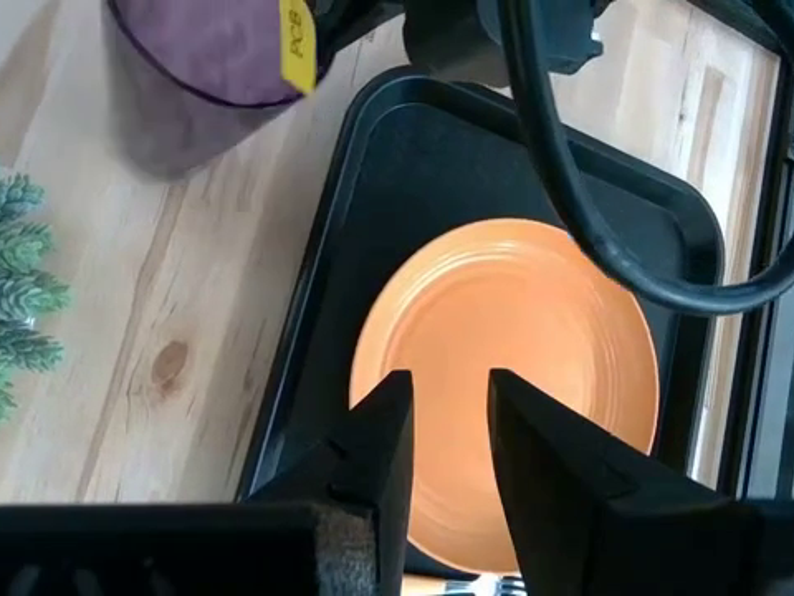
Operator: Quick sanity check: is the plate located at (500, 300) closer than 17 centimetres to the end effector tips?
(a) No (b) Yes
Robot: a
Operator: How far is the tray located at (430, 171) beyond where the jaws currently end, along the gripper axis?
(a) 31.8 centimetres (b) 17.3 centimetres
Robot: a
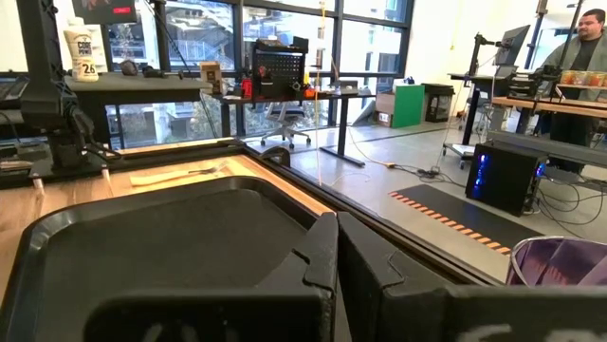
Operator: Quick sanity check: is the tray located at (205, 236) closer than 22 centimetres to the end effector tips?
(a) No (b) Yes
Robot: a
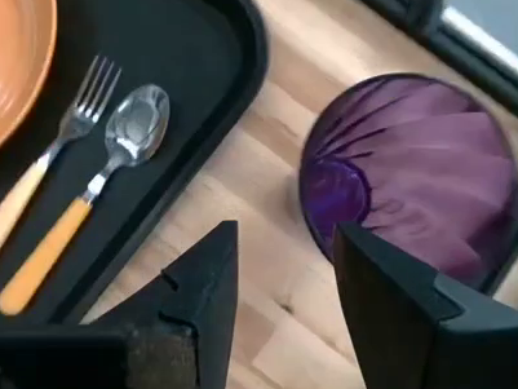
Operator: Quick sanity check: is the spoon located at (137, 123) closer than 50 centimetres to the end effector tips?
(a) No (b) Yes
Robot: b
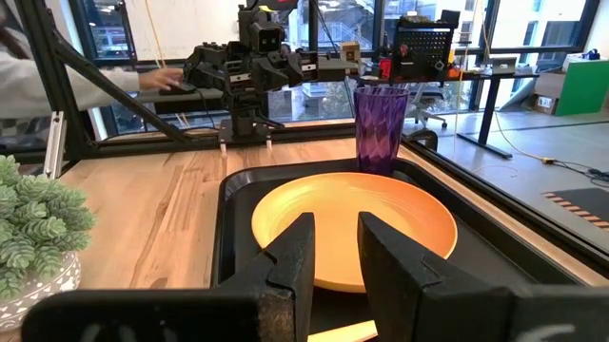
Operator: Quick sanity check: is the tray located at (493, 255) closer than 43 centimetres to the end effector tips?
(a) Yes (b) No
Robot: a
